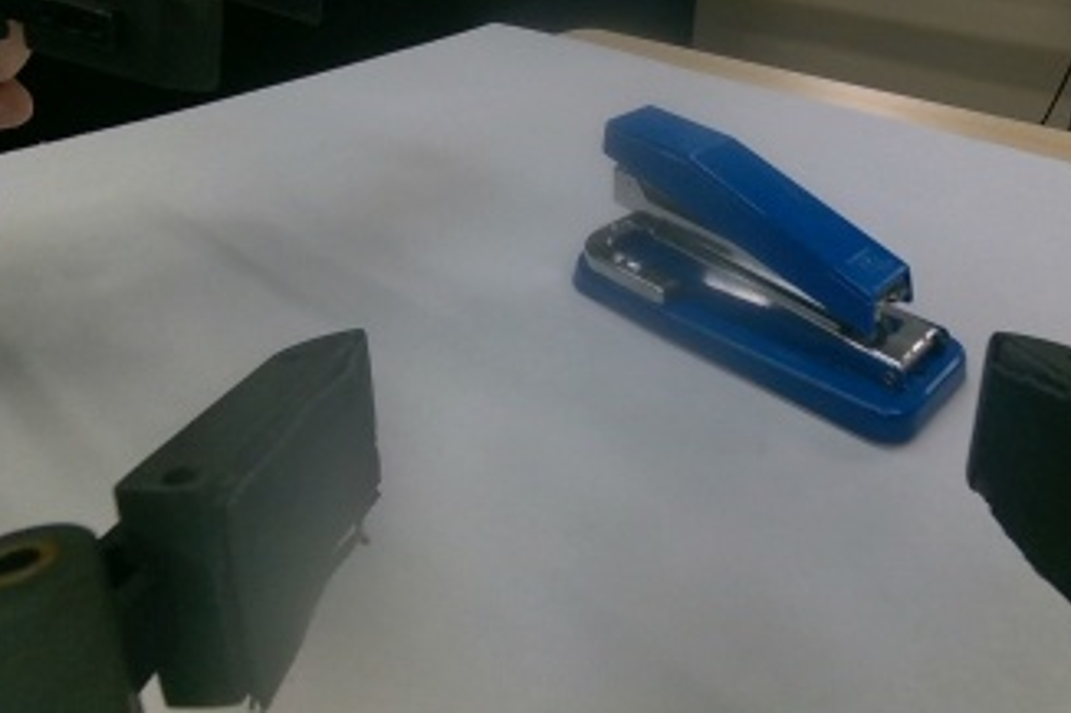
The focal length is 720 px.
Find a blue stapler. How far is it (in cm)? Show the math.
Position in the image: (730, 261)
Endpoints: (616, 195), (961, 372)
Span in the image = √((961 − 616)² + (372 − 195)²) = 388 px
Real span ≈ 12.7 cm
Distance from the camera = focal length × real span ÷ span in the image = 720 × 12.7 ÷ 388 = 23.6 cm
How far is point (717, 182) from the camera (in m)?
0.220
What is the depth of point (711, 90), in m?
0.437
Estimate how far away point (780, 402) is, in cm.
21.2
